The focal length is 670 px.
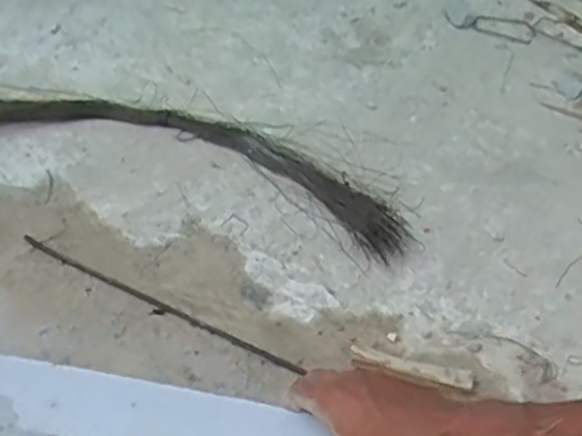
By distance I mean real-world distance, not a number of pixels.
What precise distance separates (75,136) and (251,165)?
0.290 m

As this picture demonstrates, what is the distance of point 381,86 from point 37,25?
0.677 metres

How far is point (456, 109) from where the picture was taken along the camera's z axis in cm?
119.7

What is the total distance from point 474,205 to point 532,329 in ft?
0.779

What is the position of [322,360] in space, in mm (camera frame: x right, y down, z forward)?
(37, 170, 798)

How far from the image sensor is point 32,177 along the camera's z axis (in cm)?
98.6

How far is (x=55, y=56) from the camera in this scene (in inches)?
48.14

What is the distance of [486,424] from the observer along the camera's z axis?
0.418 meters

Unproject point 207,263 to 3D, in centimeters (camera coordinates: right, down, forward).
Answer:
(-11.1, 6.0, 88.6)

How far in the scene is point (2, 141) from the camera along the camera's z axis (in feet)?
3.369

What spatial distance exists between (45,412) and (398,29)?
1125mm

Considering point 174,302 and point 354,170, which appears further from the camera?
point 354,170

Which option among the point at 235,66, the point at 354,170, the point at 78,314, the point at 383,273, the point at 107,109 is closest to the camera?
the point at 78,314

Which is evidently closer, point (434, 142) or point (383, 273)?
point (383, 273)

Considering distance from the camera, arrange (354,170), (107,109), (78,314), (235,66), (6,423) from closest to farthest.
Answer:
(6,423) < (78,314) < (354,170) < (107,109) < (235,66)

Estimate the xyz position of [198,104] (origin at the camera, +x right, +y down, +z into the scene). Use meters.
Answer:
(-0.151, -0.185, 1.086)

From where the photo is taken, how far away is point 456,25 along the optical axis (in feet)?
4.584

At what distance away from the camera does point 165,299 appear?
0.836 meters

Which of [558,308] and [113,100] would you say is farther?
[113,100]

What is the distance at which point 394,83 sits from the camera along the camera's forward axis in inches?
49.54

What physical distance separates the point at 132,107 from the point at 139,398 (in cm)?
70.3

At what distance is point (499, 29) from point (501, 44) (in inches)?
2.31

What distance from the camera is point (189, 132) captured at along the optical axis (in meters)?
1.074
